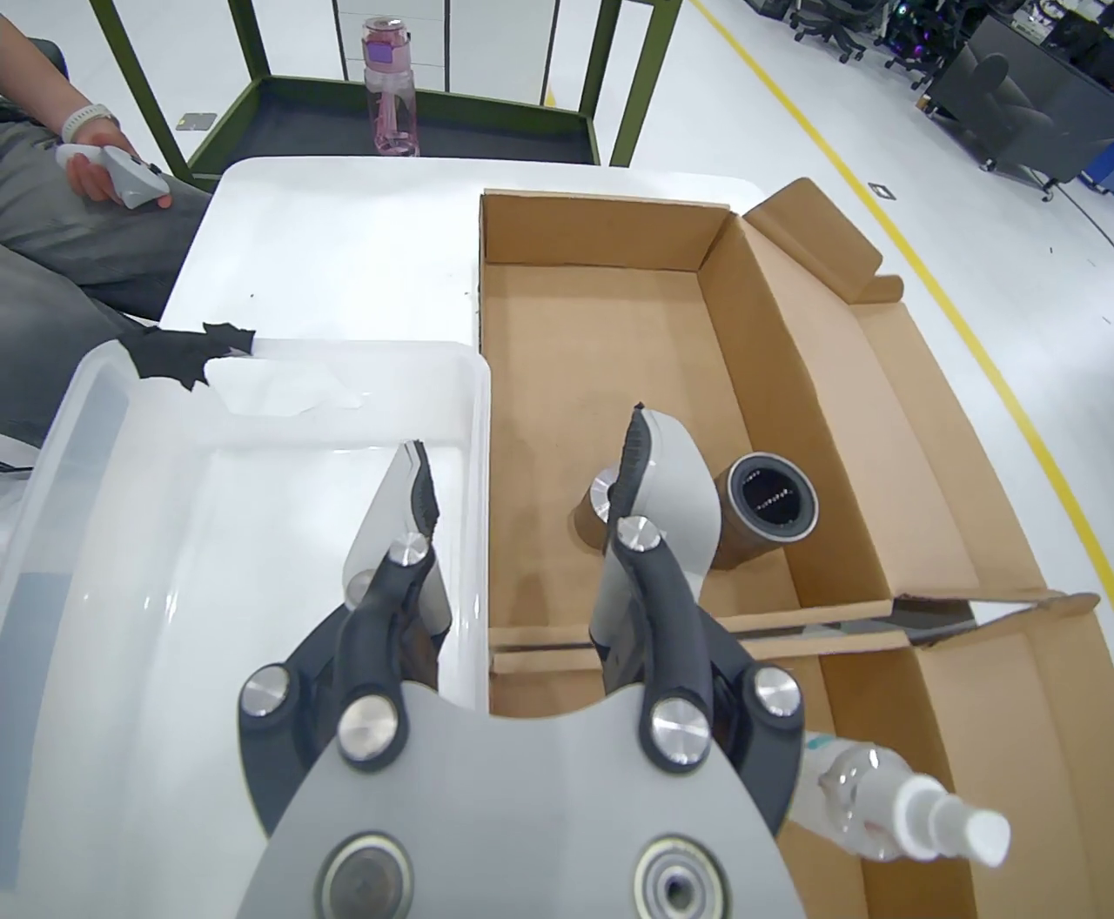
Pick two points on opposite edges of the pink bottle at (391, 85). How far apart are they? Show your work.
Real size ≈ 7.4 cm
Endpoints: (366, 88), (414, 84)
Apparent size = √((414 - 366)² + (88 - 84)²) = 48 px
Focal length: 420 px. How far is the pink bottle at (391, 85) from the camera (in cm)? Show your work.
Distance = focal length × real size / apparent size = 420 × 7.4 / 48 = 64.8 cm
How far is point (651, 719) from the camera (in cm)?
5.7
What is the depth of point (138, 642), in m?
0.22
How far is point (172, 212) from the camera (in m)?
0.46
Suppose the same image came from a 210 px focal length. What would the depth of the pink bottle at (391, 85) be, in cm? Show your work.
Distance = focal length × real size / apparent size = 210 × 7.4 / 48 = 32.4 cm
